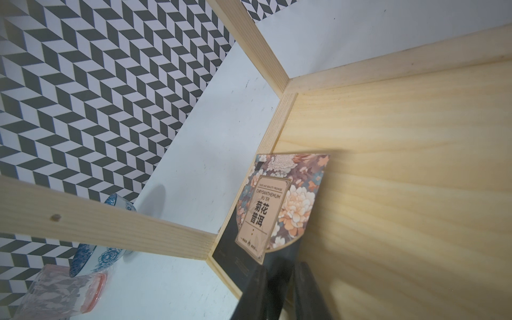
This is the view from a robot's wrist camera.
Q: Distance and direction, both horizontal and vertical, from the gripper's aim to the black packet seen at [277, 211]?
A: 0.7 cm right, 1.3 cm up
Q: What depth does the camera see the black packet seen at [277, 211] at?
A: 11.3 cm
